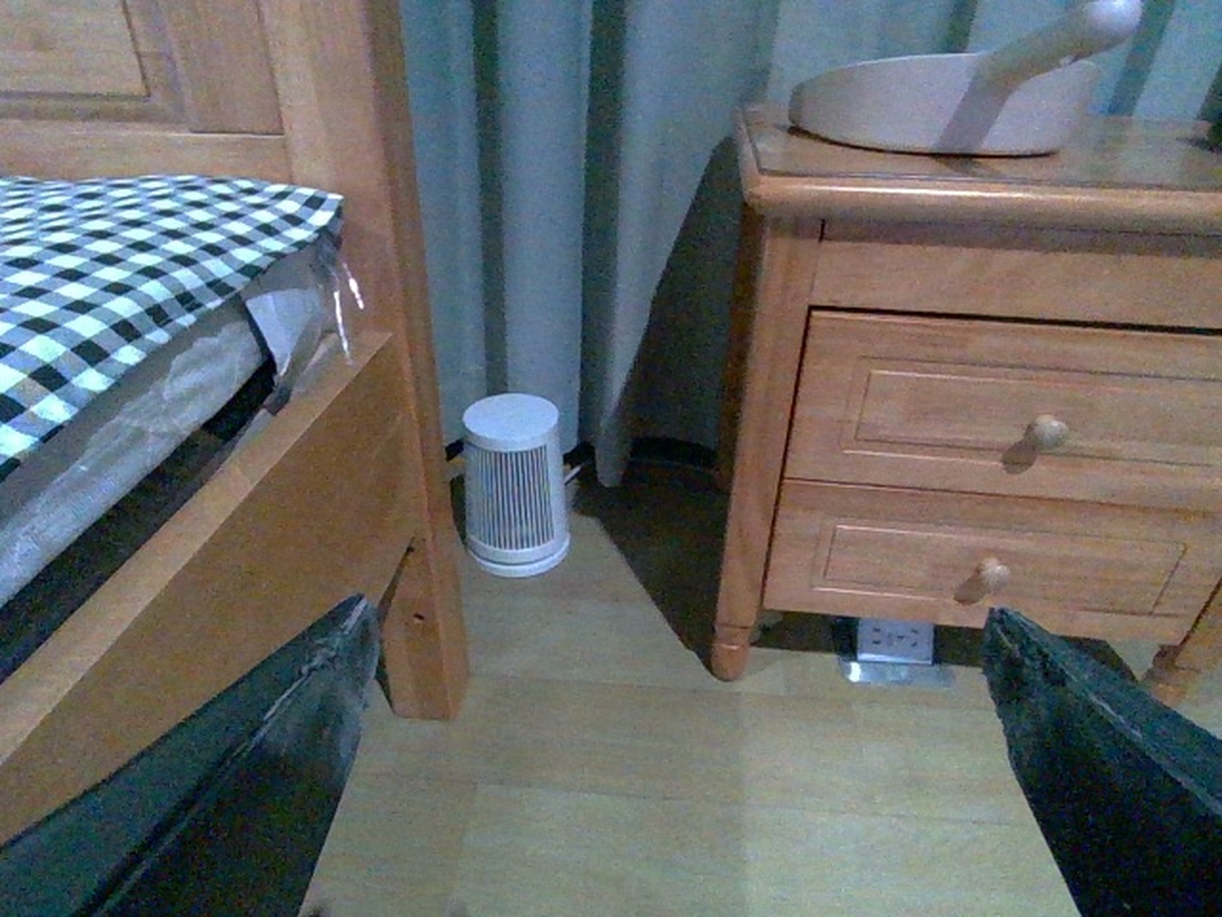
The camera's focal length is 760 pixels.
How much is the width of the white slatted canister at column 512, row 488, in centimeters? roughly 11.7 cm
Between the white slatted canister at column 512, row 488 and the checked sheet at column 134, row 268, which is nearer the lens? the checked sheet
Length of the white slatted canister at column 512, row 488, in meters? roughly 0.221 m
